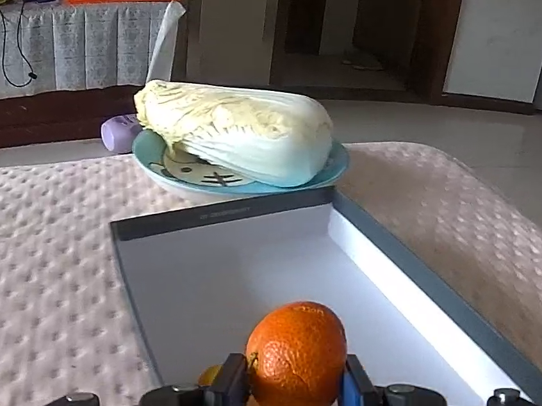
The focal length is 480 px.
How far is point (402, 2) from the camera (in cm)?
277.2
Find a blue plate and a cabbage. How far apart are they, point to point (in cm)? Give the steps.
Blue plate: at (334, 170), depth ≈ 43.3 cm
Cabbage: at (238, 132), depth ≈ 40.4 cm
Gap across the image ≈ 9.0 cm
Depth gap = 43.3 − 40.4 = 2.9 cm
Total distance = √(gap across the image² + depth gap²) = √(9.0² + 2.9²) = 9.5 cm
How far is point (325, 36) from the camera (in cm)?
327.6
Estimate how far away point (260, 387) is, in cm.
14.1
